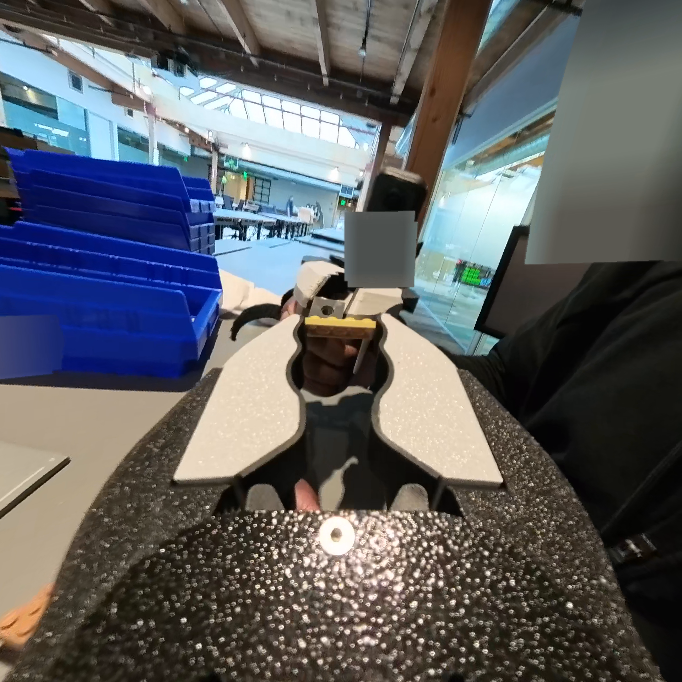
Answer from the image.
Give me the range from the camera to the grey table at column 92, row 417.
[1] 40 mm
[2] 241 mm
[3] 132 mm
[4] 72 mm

2

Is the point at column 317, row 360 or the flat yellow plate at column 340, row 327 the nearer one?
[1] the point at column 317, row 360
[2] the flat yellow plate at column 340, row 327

2

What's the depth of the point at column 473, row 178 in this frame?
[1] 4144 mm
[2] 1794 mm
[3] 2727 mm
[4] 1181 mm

1

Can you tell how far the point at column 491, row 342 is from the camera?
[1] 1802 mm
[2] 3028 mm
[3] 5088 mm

2

